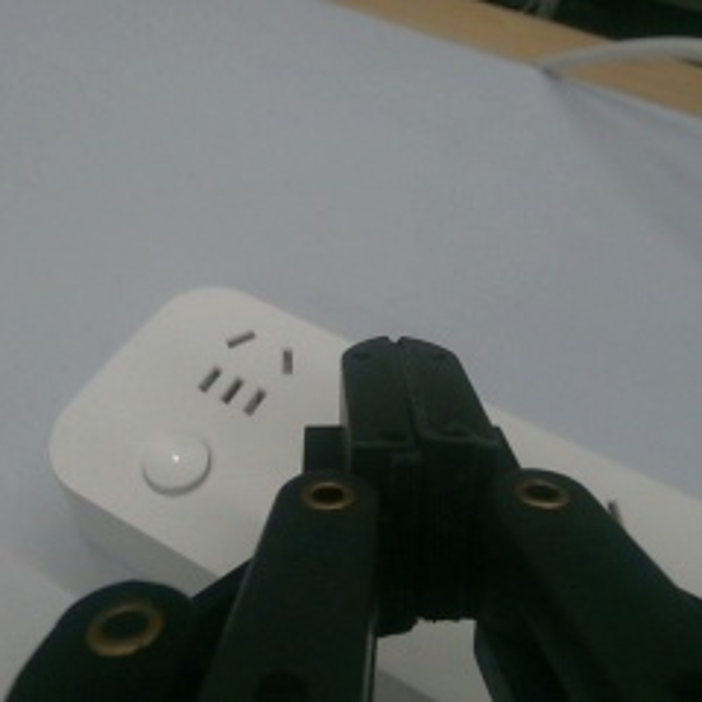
From this photo, how wide is the round button? Tell me briefly. Answer: Looks like 1.5 cm.
Depth of the round button from the viewer? Tell me briefly. Answer: About 14.0 cm.
